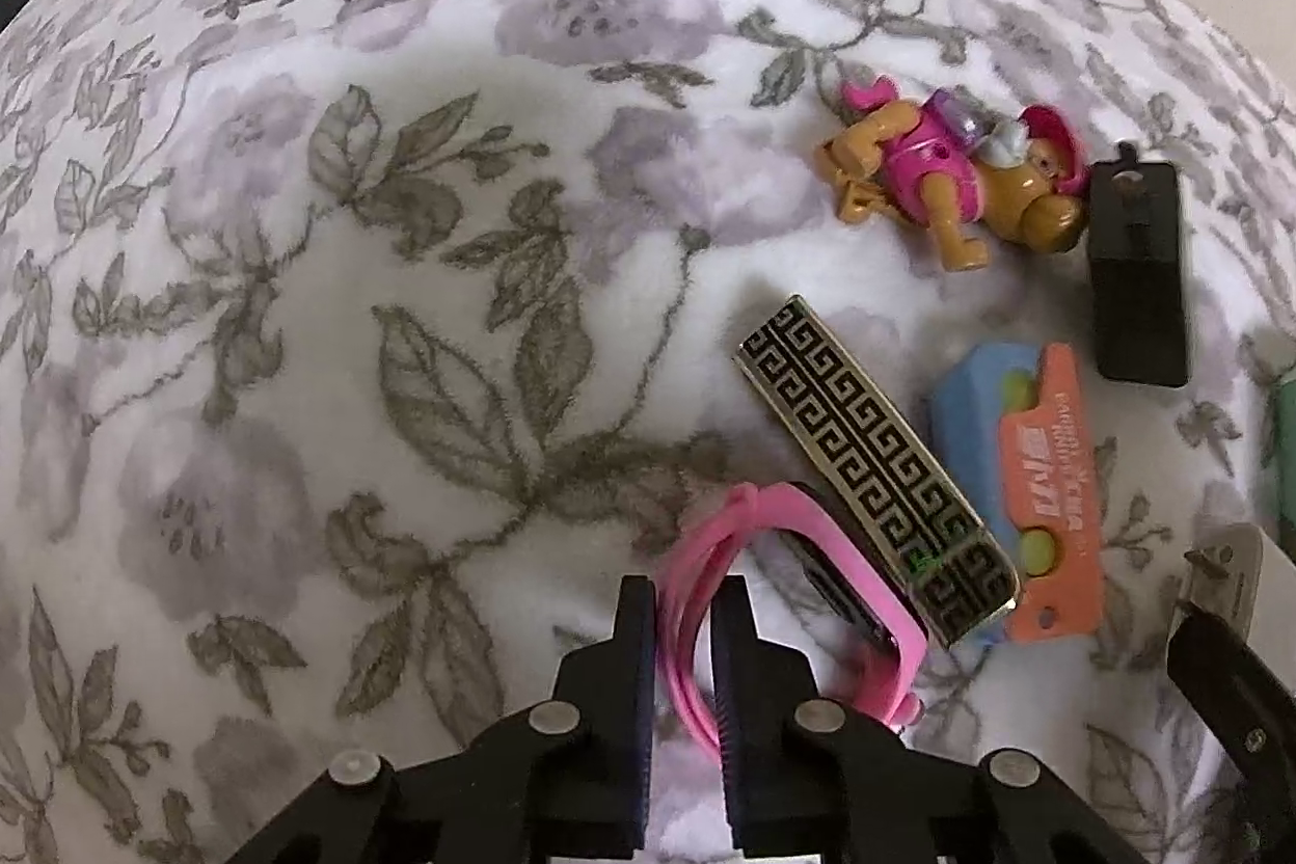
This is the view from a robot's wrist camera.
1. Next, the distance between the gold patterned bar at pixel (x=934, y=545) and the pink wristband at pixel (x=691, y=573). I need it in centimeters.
4.8
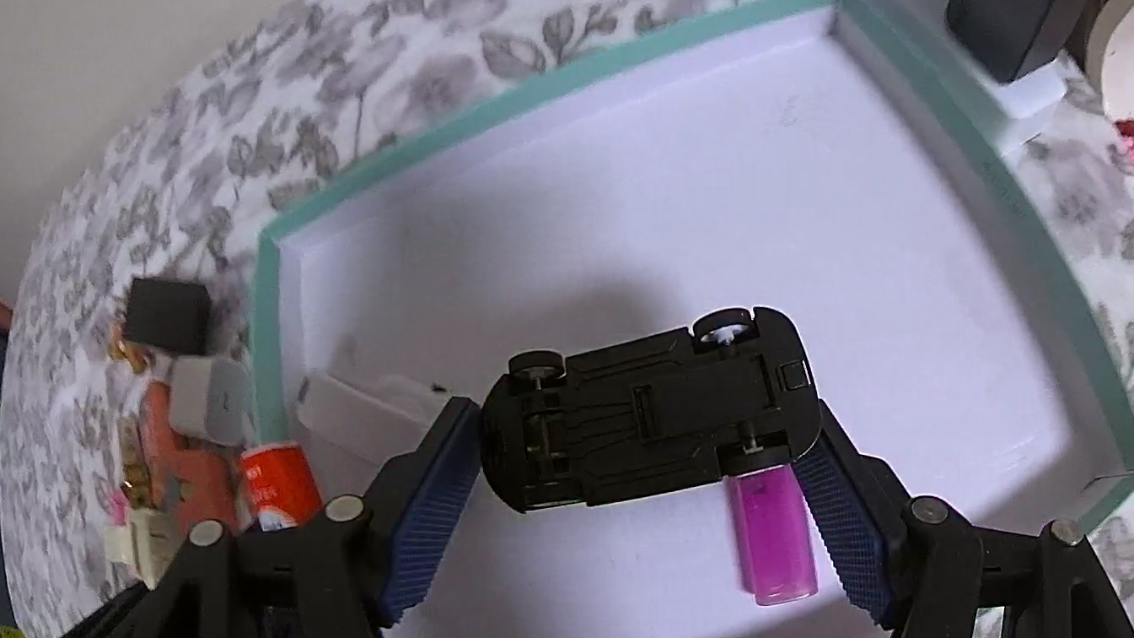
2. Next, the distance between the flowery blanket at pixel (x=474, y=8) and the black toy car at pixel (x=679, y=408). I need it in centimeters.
26.7
